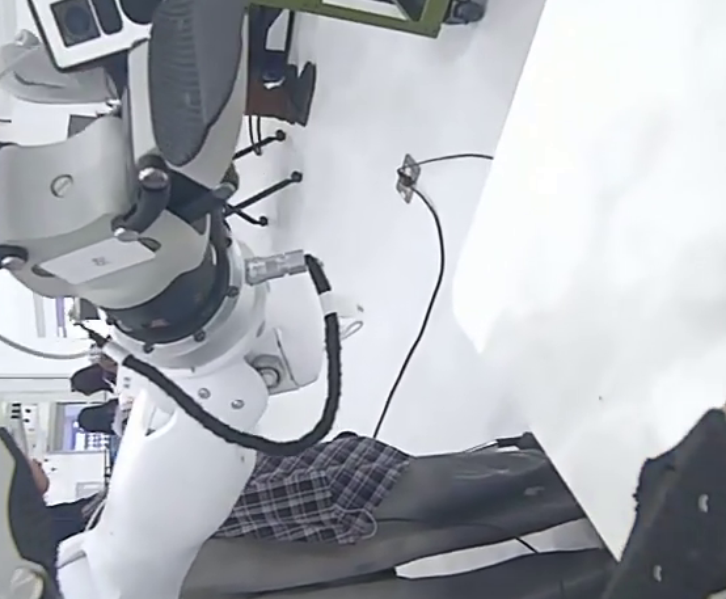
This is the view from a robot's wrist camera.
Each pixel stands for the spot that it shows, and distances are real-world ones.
Query: Please give distance of the spot at (354, 579) from the spot at (628, 285).
Result: around 56.3 cm
Query: distance camera the spot at (628, 285)
Result: around 36.8 cm
Query: How far away from the viewer does the spot at (459, 391) sit?
Result: around 170.8 cm
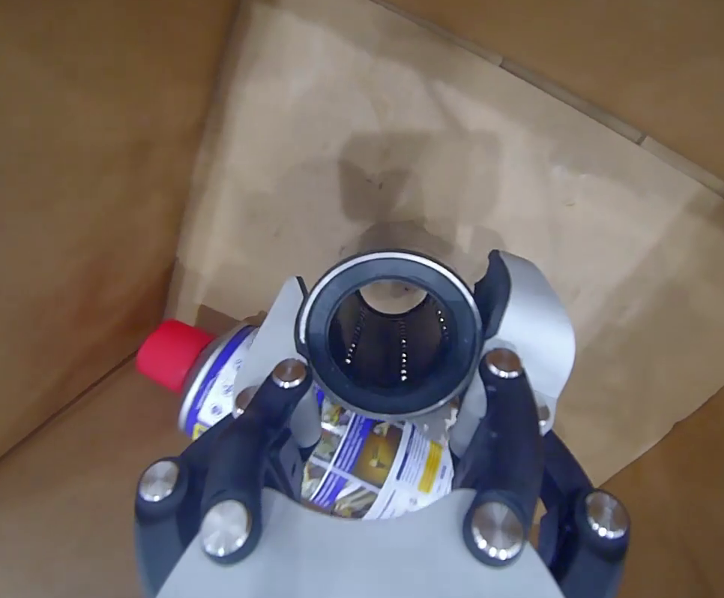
Query: Please give distance of the spot at (359, 437) from the spot at (605, 178).
Result: around 15.3 cm
Query: distance camera the spot at (168, 206)
Result: around 17.4 cm
Query: How far away from the viewer does the spot at (587, 266) sit?
Result: around 15.7 cm
